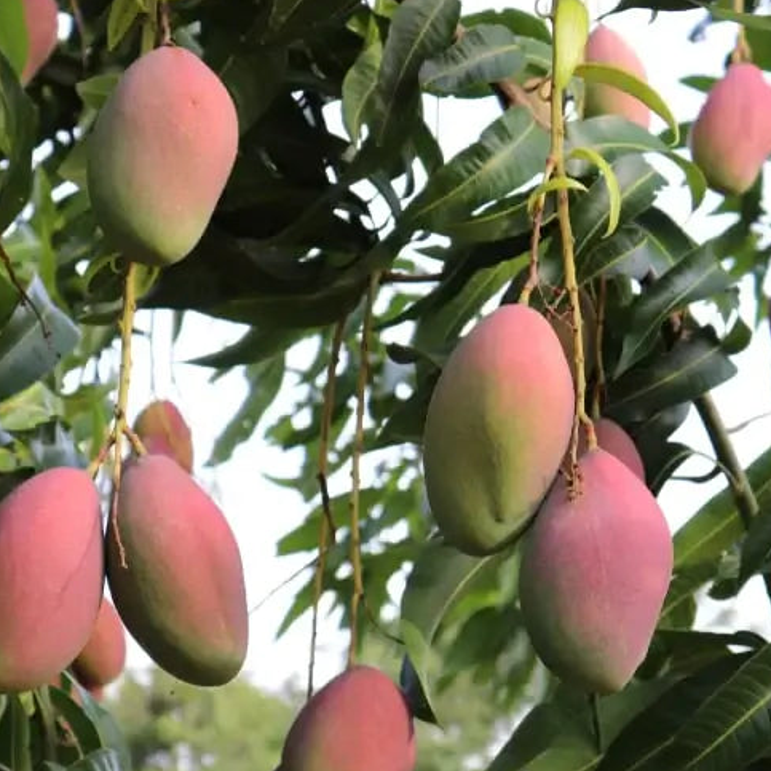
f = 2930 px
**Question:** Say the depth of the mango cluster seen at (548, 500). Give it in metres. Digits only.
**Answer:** 1.49

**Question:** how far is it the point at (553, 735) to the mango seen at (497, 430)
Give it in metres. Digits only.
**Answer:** 0.39

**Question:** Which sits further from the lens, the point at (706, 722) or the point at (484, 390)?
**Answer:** point at (706, 722)

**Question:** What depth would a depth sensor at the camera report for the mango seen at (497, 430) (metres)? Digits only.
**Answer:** 1.45

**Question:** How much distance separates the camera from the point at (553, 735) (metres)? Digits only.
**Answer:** 1.80

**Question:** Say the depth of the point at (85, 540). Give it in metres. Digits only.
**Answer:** 1.54

